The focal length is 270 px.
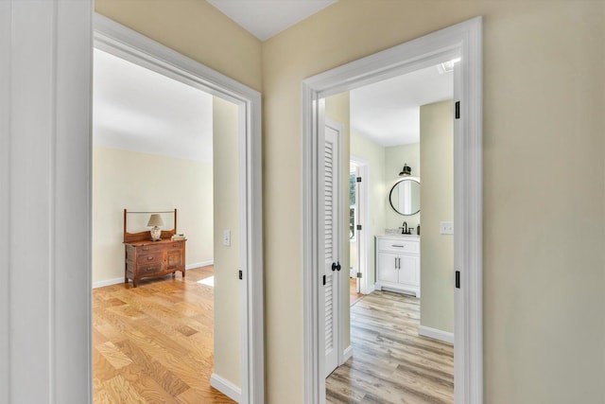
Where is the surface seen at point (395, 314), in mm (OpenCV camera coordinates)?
(1209, 1461, 3555)

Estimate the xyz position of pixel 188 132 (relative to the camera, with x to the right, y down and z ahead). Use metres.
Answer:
(-1.76, -1.07, 4.23)

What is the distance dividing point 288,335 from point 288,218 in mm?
710

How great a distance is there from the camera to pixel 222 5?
4.85ft

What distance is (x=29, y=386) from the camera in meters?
0.29

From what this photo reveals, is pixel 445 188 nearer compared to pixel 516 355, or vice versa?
pixel 516 355

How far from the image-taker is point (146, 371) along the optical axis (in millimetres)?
2303

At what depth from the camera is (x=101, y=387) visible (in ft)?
6.86

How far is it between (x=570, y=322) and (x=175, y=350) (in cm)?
292

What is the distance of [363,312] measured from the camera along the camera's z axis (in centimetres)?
361

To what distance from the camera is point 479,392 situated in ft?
3.44

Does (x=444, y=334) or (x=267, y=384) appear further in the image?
(x=444, y=334)

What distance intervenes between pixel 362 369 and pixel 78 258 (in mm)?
2555

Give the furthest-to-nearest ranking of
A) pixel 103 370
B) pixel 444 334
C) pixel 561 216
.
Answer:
pixel 444 334
pixel 103 370
pixel 561 216

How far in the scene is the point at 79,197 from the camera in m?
0.34

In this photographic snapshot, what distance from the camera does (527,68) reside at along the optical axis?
0.99 metres

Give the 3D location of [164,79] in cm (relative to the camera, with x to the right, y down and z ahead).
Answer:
(-127, -112, 251)

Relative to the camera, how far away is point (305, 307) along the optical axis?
1582mm

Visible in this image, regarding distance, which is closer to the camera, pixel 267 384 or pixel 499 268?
pixel 499 268

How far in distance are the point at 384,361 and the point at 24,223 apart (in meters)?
2.78

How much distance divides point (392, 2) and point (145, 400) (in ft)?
9.55

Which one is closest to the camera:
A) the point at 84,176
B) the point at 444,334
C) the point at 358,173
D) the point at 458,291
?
the point at 84,176

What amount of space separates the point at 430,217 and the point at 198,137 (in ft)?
12.1
